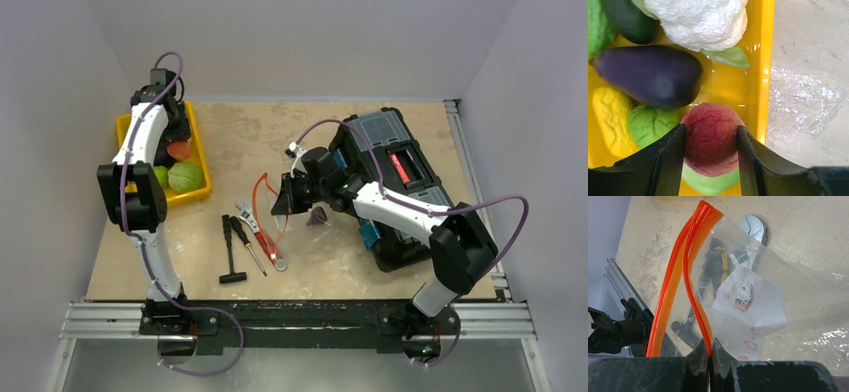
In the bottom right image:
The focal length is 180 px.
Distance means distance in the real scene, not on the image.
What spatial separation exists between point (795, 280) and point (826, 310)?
0.05 meters

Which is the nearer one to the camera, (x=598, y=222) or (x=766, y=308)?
(x=766, y=308)

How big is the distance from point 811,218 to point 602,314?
42.5 centimetres

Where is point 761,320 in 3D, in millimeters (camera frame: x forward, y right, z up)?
(255, 62, -38)

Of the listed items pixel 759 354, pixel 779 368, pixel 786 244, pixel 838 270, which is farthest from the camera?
pixel 759 354

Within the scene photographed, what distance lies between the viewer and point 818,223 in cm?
21.7

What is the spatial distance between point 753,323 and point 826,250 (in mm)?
131

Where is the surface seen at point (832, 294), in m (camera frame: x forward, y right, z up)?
(0.210, 0.133, 0.000)

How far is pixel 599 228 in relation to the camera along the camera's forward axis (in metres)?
0.51

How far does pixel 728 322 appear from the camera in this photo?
258mm

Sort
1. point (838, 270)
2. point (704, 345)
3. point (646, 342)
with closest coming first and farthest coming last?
point (704, 345) → point (838, 270) → point (646, 342)

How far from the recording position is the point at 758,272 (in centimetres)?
26.2

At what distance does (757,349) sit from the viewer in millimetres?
265

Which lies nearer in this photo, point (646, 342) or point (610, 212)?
point (646, 342)

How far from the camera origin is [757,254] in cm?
26.0

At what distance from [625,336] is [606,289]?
29.7 cm

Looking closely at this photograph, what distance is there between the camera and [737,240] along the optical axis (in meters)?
0.28

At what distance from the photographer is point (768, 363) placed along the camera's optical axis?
3.4 cm

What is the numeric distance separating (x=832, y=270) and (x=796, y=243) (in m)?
0.06

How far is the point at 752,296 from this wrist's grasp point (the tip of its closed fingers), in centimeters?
13.0

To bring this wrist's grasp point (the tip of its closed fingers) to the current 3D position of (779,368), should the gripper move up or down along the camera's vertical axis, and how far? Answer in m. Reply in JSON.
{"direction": "up", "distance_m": 0.024}

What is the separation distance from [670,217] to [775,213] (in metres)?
0.24

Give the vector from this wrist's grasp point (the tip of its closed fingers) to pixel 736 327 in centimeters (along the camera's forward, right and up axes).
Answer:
(11.4, 3.3, -1.1)

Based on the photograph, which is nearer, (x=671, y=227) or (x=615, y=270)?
(x=671, y=227)

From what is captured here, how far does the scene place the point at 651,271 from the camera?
440mm

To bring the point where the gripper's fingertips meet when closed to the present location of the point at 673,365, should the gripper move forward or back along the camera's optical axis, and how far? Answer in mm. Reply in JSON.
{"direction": "back", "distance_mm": 111}

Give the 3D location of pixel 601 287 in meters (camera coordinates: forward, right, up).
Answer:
(0.621, -0.421, 0.023)
